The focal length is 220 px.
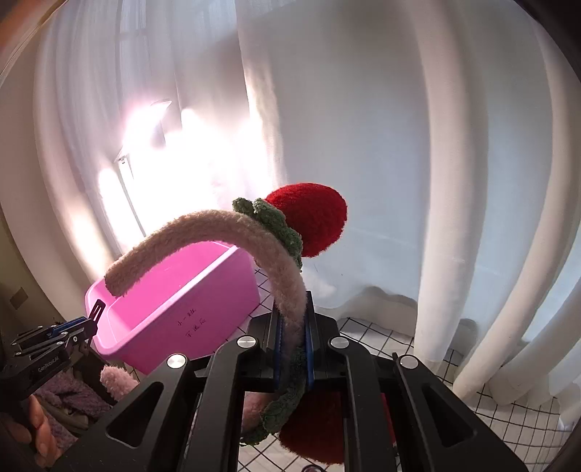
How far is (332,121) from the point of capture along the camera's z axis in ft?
0.764

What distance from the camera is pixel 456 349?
0.312 meters

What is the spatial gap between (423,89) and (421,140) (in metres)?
0.067

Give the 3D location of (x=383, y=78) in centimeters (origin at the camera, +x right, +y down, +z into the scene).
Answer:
(11.1, -20.6, 19.6)

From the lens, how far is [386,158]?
0.261 m

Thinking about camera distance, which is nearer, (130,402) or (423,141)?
(130,402)

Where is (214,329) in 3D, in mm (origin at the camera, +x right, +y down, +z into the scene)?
(-145, 154, 381)

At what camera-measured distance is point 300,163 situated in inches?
10.10

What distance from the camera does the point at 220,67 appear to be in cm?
29.3

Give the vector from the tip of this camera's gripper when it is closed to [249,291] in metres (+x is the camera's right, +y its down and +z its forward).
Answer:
(-0.088, 0.054, 0.320)

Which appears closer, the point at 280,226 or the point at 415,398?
the point at 415,398

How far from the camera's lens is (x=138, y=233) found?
568mm

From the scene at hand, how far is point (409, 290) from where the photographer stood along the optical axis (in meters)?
0.341

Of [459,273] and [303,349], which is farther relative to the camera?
[459,273]

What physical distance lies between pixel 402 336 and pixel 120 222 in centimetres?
74.4

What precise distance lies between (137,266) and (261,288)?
0.482 meters

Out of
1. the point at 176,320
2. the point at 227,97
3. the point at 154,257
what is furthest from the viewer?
the point at 227,97

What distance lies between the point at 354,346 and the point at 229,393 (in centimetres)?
4.8

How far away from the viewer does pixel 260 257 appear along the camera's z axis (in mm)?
88

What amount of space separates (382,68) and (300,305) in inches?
10.98

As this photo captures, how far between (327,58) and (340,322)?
0.447m

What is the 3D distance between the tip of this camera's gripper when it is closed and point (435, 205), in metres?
0.182

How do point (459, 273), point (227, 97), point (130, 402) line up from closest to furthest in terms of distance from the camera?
point (130, 402)
point (459, 273)
point (227, 97)

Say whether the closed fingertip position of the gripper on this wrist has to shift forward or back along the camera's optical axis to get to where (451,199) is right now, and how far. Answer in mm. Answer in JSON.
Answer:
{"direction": "forward", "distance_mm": 33}

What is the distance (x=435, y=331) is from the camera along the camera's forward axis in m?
0.238

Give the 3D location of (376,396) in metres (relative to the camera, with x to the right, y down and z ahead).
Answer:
(0.025, 0.044, 0.051)

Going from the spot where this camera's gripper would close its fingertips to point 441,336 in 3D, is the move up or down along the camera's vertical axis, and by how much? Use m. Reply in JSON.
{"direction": "down", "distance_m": 0.083}
